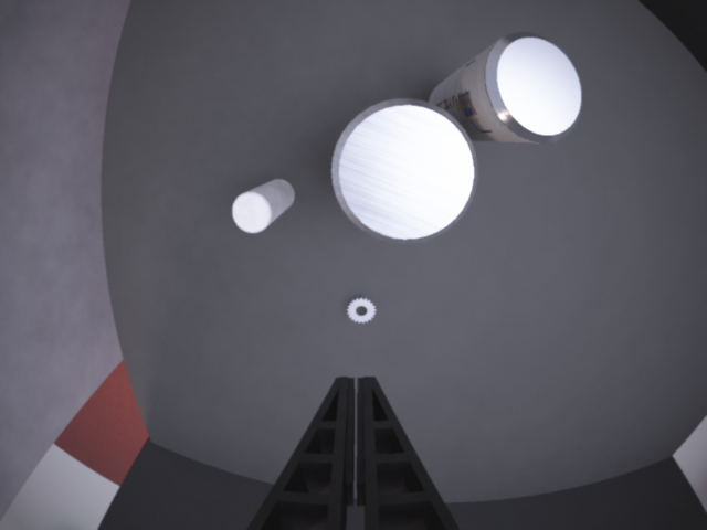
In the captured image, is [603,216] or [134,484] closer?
[603,216]

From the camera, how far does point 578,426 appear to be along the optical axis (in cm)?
37.7

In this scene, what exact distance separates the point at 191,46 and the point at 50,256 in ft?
1.426

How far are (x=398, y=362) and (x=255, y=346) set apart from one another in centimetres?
15.7

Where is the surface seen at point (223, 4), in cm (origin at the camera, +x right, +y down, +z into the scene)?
(-11.6, -23.2, 18.9)

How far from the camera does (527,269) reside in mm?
274

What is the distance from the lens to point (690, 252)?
252 mm

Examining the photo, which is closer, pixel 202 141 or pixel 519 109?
pixel 519 109

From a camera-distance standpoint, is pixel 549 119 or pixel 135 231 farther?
pixel 135 231

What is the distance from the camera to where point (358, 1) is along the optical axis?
0.622ft

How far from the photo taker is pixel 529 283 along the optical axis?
28.0 centimetres

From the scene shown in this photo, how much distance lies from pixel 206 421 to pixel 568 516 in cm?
78.8

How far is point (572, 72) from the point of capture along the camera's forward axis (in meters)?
0.095

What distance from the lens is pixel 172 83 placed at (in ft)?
0.712

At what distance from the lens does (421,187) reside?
0.471ft

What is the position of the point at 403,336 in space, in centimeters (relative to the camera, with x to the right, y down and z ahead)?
(5.1, 7.3, 30.7)

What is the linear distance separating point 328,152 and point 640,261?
38.4 cm
